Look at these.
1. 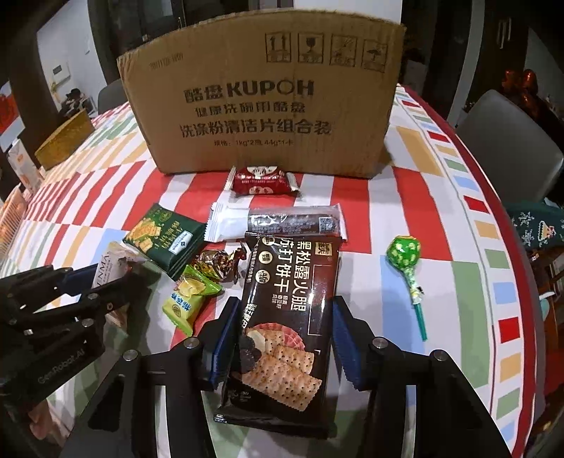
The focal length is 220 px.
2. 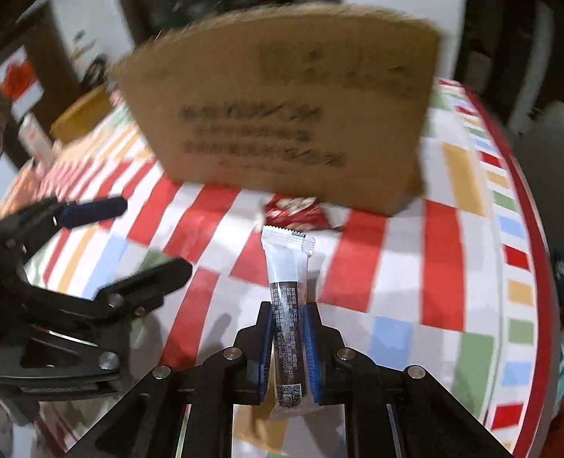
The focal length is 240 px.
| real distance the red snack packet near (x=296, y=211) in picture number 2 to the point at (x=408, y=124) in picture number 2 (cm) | 10.9 |
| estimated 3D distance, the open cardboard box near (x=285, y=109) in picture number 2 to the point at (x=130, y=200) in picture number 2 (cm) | 22.2 |
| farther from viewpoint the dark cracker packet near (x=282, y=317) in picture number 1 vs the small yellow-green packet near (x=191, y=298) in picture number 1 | small yellow-green packet |
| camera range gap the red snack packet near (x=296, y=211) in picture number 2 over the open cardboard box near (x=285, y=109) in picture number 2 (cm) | 6.0 |
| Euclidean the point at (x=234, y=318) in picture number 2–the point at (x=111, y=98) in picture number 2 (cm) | 75.2 |
